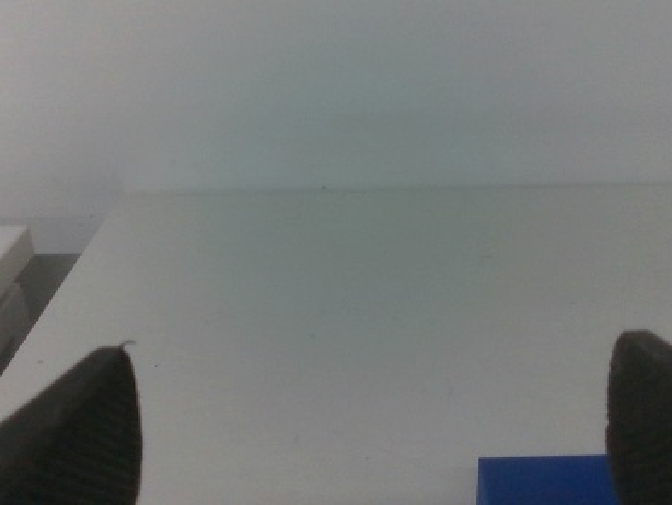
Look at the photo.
Operator: Trimming the picture strip by strip from its bottom, does the white slab at [376, 331] survive longer than the blue block at [561, 480]?
Robot: yes
Operator: When rendering a z-buffer whose values increase with distance from the camera, which has the smaller value, the blue block at [561, 480] or the white slab at [376, 331]?
Robot: the blue block
Operator: Sorting the white slab at [376, 331] and the blue block at [561, 480] by pixel x in ascending order, which comes first, the blue block at [561, 480] or the white slab at [376, 331]?
Robot: the white slab
Operator: If this photo were flipped horizontally, left to right, would the white slab at [376, 331] be on the right or left side of the blue block at [561, 480]?
Robot: right
